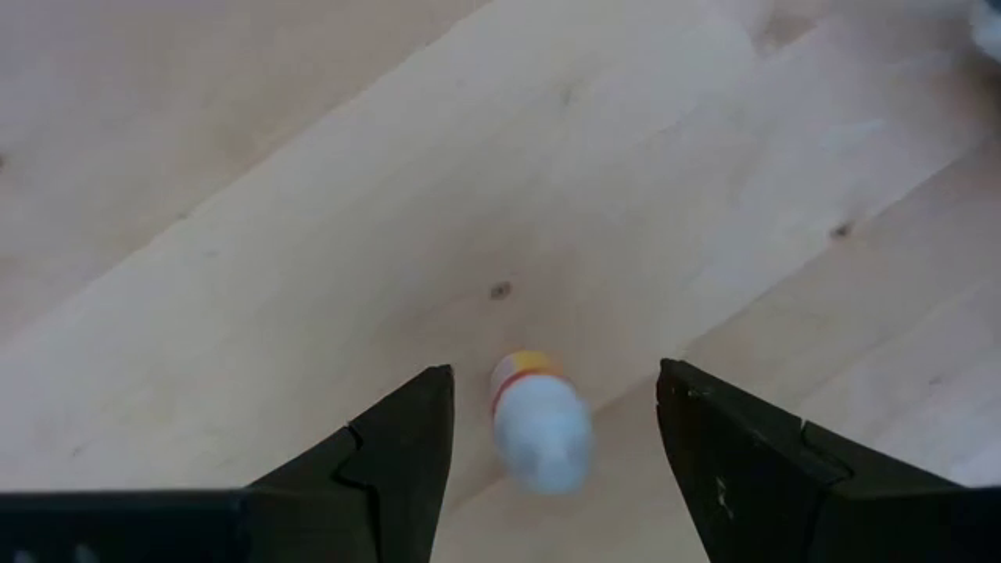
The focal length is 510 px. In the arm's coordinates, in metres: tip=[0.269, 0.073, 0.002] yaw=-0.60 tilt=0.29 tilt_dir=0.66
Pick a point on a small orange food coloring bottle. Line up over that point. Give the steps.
Small orange food coloring bottle: pixel (532, 421)
Spot straight below the gripper: (551, 375)
Gap right in the image: about -0.007 m
Gap up in the image: about -0.002 m
Image right, in the arm's axes = (cos(yaw), sin(yaw)) = (cos(-0.60), sin(-0.60)) = (0.825, -0.565)
Image up, in the arm's axes = (-sin(yaw), cos(yaw)) = (0.565, 0.825)
Move = gap right * image right + gap up * image up = -0.007 * (0.825, -0.565) + (-0.002) * (0.565, 0.825) = (-0.007, 0.002) m
New position = tip + move = (0.269, 0.073) + (-0.007, 0.002) = (0.262, 0.075) m
Length of the move = sqrt((-0.007)^2 + 0.002^2) = 0.007 m
Lined up before moving (within 0.02 m)? 0.007 < 0.02, so yes
